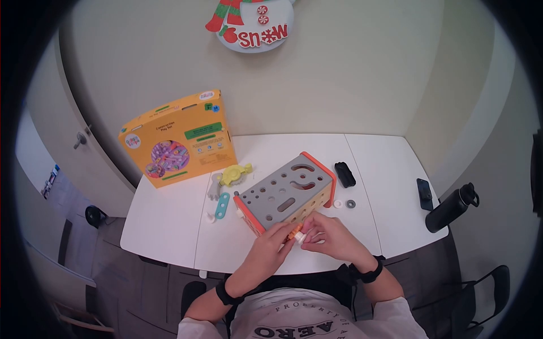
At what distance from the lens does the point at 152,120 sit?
42.4 centimetres

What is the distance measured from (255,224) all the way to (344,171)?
0.413m

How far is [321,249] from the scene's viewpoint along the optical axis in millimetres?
328

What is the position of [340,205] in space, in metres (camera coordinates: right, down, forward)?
(0.210, 0.112, 0.566)

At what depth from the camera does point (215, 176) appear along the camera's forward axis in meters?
0.612

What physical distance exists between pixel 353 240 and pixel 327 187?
183 millimetres

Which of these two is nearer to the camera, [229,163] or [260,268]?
[260,268]

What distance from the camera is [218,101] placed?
47.5cm

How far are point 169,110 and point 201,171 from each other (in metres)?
0.291

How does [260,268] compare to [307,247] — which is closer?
[260,268]

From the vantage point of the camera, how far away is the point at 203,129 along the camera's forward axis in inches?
20.68

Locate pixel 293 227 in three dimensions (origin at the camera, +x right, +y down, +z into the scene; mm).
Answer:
(28, 114, 348)

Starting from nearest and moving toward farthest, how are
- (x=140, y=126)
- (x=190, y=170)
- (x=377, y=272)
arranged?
(x=377, y=272) < (x=140, y=126) < (x=190, y=170)

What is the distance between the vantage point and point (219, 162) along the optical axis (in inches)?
25.84

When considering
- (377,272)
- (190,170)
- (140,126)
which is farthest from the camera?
(190,170)

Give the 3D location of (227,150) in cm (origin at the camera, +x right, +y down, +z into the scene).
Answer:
(-19.2, -8.2, 62.2)

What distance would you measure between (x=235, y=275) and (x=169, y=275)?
1199 millimetres

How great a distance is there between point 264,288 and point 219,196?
0.361 meters

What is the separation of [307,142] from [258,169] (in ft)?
0.786

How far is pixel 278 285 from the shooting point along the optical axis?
470 millimetres

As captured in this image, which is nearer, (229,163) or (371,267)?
(371,267)

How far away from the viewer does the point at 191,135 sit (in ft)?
1.718

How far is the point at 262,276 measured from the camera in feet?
0.962
